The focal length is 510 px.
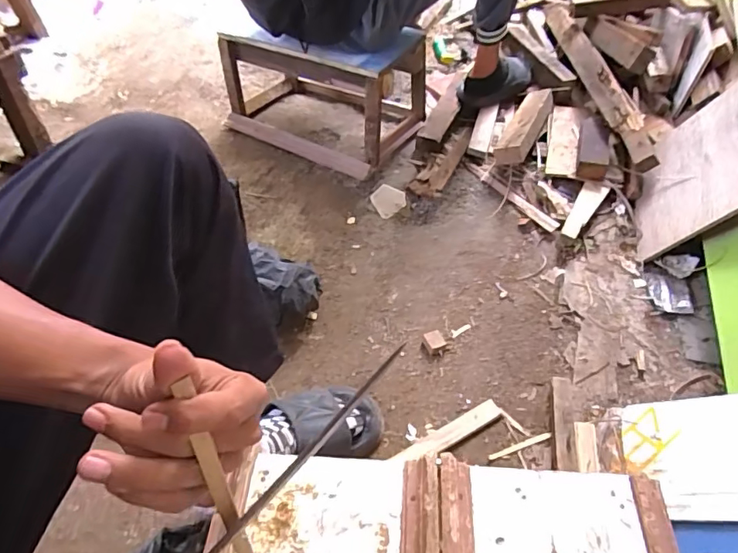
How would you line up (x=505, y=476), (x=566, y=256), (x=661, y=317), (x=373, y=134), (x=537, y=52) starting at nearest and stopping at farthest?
(x=505, y=476), (x=661, y=317), (x=566, y=256), (x=373, y=134), (x=537, y=52)

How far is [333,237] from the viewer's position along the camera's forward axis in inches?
42.18

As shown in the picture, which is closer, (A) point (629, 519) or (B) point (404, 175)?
(A) point (629, 519)

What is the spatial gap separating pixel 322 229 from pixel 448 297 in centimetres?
31.0

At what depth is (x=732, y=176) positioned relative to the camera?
0.901 meters

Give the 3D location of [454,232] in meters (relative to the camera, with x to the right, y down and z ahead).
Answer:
(0.183, -0.093, 1.089)

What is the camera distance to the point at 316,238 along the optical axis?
1.072 metres

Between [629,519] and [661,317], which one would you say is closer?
[629,519]

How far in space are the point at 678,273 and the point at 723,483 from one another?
0.473 meters

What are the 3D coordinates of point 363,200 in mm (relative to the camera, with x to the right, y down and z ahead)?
(-11, -171, 1156)

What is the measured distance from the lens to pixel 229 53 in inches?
47.33

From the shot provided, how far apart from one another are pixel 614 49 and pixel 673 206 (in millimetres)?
512

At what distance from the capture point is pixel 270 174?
1.211 metres

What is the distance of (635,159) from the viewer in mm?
1154

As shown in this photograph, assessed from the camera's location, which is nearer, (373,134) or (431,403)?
(431,403)

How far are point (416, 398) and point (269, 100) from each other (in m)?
0.909

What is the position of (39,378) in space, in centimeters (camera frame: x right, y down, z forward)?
(-20.8, 6.4, 33.5)

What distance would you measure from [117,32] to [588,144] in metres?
1.484

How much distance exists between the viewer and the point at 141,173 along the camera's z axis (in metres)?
0.427

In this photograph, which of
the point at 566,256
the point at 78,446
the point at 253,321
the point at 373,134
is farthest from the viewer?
the point at 373,134

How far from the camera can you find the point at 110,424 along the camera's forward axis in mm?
277

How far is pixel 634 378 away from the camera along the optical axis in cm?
84.9

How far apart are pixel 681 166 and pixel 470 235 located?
46.6cm
